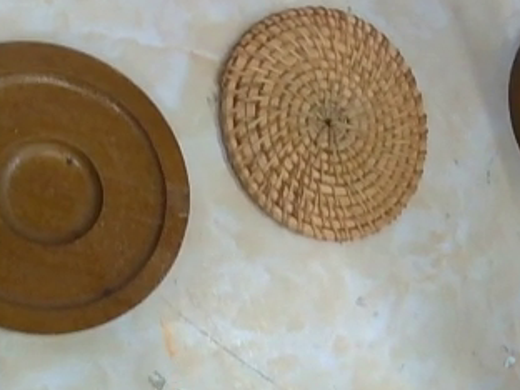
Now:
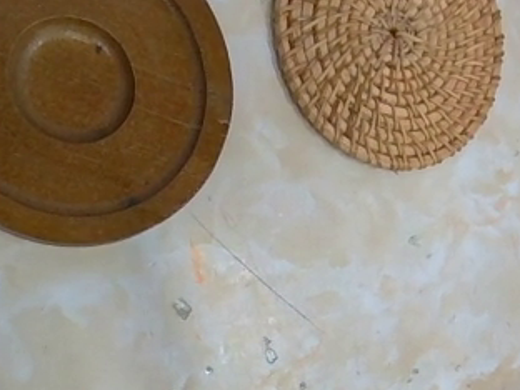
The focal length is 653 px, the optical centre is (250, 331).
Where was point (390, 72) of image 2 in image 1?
[328, 157]
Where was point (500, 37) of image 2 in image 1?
[423, 117]
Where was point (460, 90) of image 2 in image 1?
[391, 167]
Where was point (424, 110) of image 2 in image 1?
[360, 187]
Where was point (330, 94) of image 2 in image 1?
[276, 180]
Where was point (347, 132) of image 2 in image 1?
[293, 212]
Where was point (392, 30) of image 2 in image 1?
[327, 121]
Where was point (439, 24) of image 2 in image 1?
[367, 111]
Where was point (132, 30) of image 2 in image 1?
[97, 144]
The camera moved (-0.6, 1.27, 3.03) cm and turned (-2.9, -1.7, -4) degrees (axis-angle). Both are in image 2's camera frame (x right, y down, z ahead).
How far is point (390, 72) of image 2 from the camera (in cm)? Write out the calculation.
Match in image 1: (328, 157)
Lens distortion: small
Without the rotation = (328, 157) rotated by (2.9, 1.7, 4) degrees = (362, 127)
Parallax in y = 127 - 72 = 55 px
Pixels from centre = 127 - 331 = -204 px
Depth = (focal length * move down - pixels from centre * move ahead) / parallax = (653 * 1.27 - (-204) * 3.03) / 55 = (829.31 - (-618.12)) / 55 = 1447.43 / 55 = 26.3 cm
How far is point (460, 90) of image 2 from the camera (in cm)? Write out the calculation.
Match in image 1: (391, 167)
Lens distortion: small
Without the rotation = (391, 167) rotated by (2.9, 1.7, 4) degrees = (426, 141)
Parallax in y = 141 - 90 = 51 px
Pixels from centre = 141 - 331 = -190 px
Depth = (focal length * move down - pixels from centre * move ahead) / parallax = (653 * 1.27 - (-190) * 3.03) / 51 = (829.31 - (-575.7)) / 51 = 1405.01 / 51 = 27.5 cm
